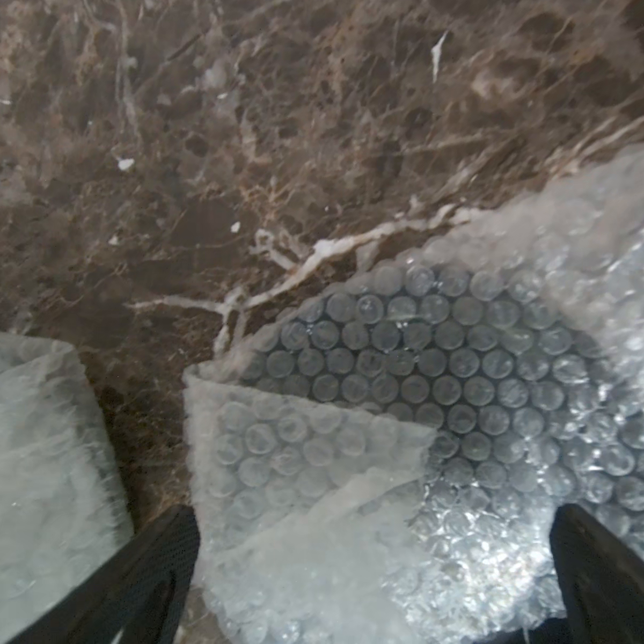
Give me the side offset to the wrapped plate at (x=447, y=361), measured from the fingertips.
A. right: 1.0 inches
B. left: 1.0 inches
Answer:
A
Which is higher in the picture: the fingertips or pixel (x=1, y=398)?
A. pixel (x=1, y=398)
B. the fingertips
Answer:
A
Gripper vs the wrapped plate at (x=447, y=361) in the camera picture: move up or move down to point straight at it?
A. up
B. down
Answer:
A
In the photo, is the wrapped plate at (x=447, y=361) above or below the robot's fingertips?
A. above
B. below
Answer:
A
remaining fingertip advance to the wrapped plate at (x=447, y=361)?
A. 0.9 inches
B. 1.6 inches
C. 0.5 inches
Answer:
B
